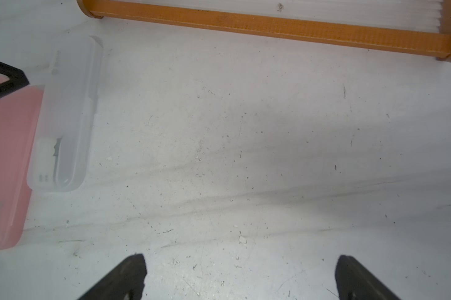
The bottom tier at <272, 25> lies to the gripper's right.
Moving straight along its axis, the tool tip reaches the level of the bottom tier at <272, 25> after 0.24m.
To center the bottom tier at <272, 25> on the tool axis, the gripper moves 0.04m right and 0.10m up.
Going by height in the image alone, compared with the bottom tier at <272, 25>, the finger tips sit lower.
